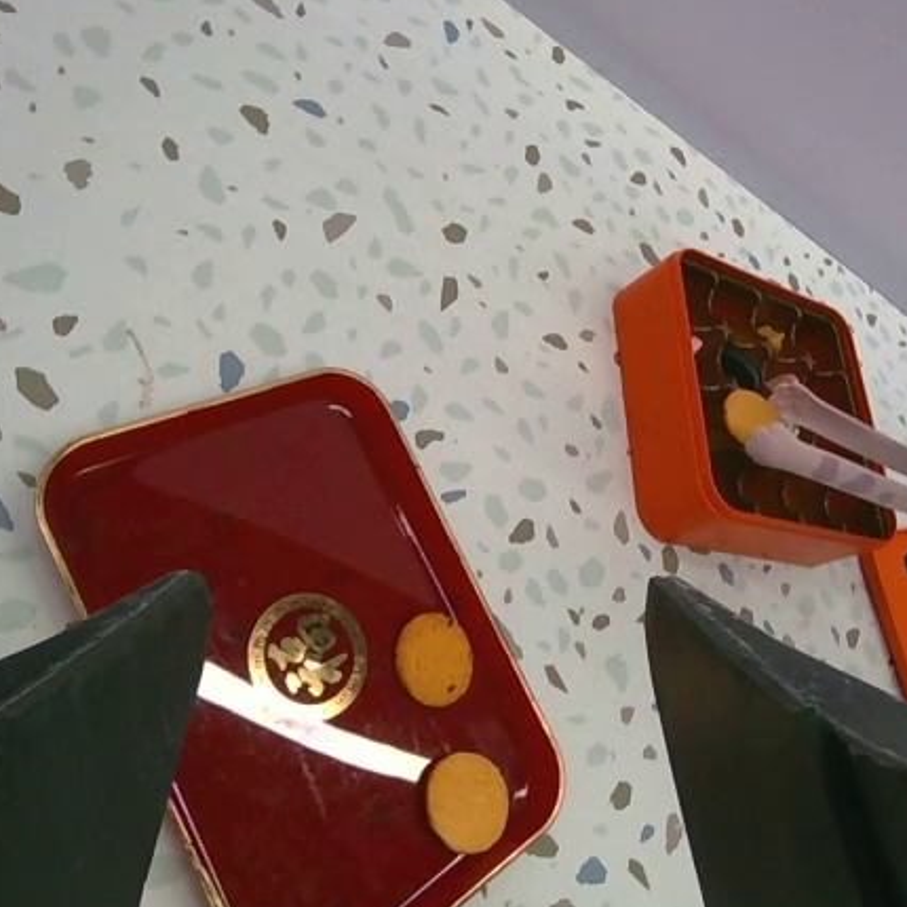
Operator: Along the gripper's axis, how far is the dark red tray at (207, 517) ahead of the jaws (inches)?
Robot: Approximately 5.5 inches
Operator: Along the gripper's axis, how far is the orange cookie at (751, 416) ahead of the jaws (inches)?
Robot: Approximately 9.9 inches
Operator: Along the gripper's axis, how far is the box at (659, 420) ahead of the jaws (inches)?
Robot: Approximately 10.6 inches
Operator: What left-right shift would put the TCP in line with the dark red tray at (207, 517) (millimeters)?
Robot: Left 106 millimeters
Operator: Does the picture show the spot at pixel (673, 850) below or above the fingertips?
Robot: Below
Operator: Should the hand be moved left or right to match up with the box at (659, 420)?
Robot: Right
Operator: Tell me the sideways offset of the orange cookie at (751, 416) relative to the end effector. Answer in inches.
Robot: Right 6.8 inches
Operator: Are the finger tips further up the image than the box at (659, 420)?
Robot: No
